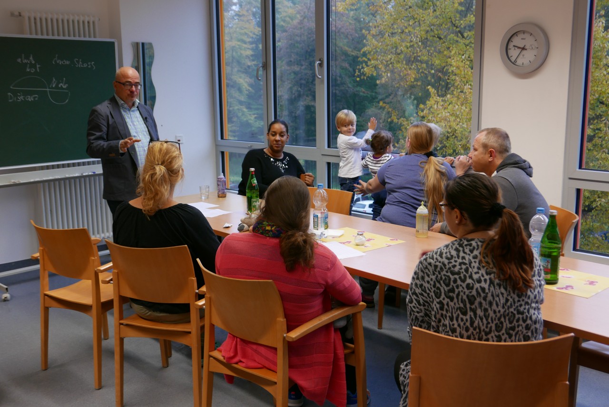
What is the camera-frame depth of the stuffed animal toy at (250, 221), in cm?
228.5
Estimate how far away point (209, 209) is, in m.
3.779
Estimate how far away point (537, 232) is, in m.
2.436
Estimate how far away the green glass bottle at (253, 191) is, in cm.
370.3
